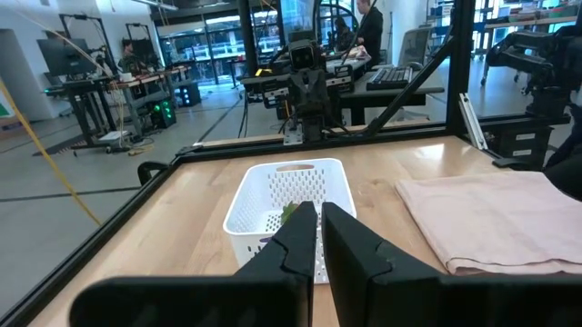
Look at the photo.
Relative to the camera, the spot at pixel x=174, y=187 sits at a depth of 653 mm.
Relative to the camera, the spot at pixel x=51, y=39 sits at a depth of 3323 mm.
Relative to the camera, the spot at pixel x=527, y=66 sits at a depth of 758 mm.
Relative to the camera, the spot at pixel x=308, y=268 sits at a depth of 62 mm.
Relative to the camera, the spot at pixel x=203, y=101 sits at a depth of 5328 mm.
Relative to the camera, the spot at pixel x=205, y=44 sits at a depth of 4628 mm.
